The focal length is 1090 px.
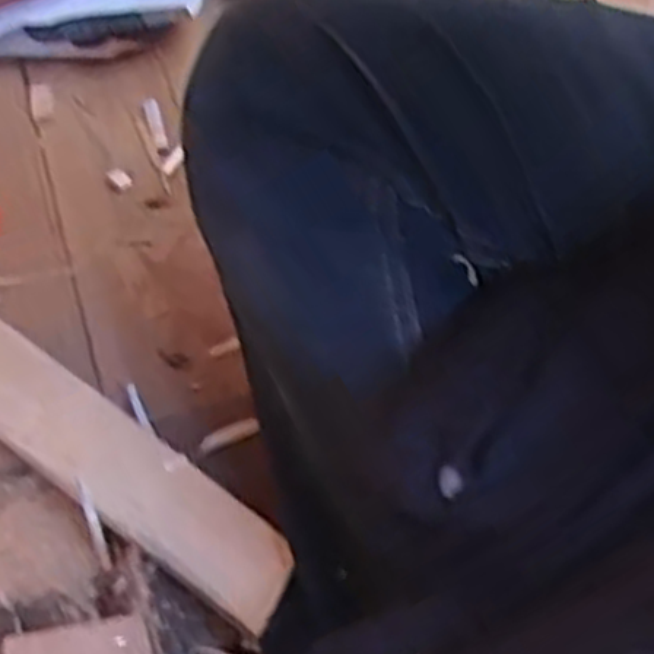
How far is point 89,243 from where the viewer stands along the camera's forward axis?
0.670m

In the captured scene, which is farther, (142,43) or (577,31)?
(142,43)

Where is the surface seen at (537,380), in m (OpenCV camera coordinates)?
(0.079, 0.020, 0.401)

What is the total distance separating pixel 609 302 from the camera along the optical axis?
0.408m

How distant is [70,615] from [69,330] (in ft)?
0.526

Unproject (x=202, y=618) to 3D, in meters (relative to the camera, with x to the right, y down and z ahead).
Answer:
(-0.059, 0.143, 0.549)

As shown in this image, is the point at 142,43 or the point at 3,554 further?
the point at 142,43

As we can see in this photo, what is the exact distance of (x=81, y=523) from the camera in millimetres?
591

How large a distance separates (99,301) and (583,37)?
0.319 meters

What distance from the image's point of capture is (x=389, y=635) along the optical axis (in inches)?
16.52

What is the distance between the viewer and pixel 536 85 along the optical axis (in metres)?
0.468

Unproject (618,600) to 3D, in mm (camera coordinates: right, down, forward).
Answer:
(98, 93, 357)

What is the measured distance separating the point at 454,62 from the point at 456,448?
0.176 meters

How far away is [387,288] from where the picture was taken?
44.1 cm

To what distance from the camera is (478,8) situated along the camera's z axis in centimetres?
48.4

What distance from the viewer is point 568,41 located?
48.3cm

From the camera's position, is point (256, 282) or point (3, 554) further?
point (3, 554)

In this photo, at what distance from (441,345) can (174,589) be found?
21.5cm

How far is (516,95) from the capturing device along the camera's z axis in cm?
46.4

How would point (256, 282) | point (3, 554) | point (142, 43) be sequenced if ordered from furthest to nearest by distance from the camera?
point (142, 43)
point (3, 554)
point (256, 282)

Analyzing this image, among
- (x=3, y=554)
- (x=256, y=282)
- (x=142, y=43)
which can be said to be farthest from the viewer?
(x=142, y=43)

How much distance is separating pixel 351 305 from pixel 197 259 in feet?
0.798

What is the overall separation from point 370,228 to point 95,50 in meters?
0.373
